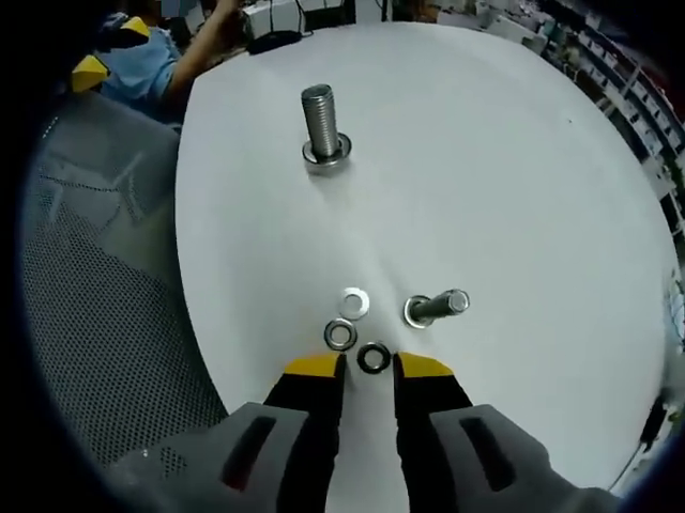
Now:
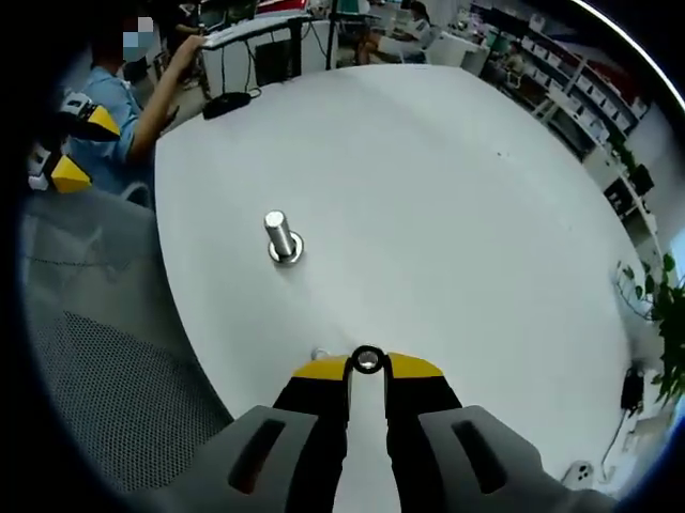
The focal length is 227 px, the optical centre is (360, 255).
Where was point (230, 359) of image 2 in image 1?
[225, 291]
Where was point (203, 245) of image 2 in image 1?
[226, 155]
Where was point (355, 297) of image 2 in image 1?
[416, 224]
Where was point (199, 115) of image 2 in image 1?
[243, 53]
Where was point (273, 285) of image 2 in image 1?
[303, 197]
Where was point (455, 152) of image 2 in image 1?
[525, 105]
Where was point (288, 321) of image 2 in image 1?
[315, 244]
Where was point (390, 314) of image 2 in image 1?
[460, 255]
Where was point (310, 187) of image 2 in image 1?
[366, 103]
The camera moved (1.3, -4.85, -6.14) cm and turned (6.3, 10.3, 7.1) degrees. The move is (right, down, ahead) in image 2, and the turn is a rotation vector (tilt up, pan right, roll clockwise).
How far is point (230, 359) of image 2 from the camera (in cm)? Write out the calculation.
In image 1: (225, 291)
Lens distortion: too large to triangulate
Depth by eye ≈ 17.6 cm
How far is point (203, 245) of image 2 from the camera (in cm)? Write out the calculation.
In image 1: (226, 155)
Lens distortion: too large to triangulate
Depth by eye ≈ 22.1 cm
